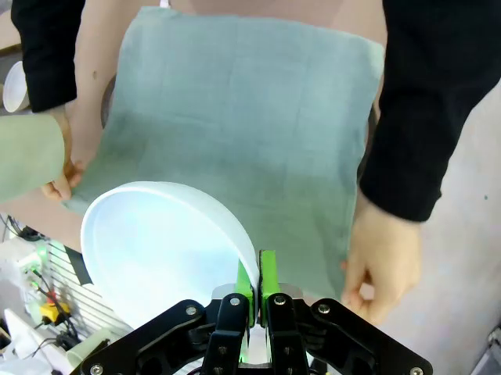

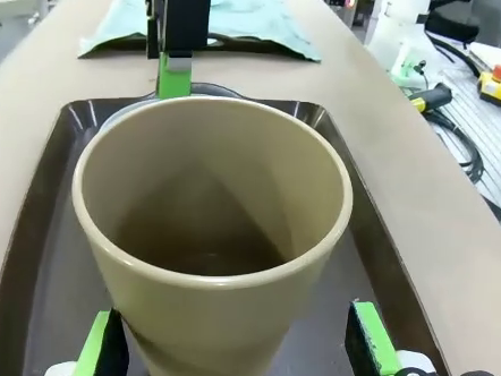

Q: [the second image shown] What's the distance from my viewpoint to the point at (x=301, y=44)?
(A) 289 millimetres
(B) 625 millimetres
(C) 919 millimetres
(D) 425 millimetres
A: B
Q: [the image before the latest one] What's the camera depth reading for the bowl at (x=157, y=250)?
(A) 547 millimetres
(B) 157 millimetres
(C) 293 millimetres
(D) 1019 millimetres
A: B
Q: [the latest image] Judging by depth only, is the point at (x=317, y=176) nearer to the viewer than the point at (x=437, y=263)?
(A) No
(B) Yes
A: B
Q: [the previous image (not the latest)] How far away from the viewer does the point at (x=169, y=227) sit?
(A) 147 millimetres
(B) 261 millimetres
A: A
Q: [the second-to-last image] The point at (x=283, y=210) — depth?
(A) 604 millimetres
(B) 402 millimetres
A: B
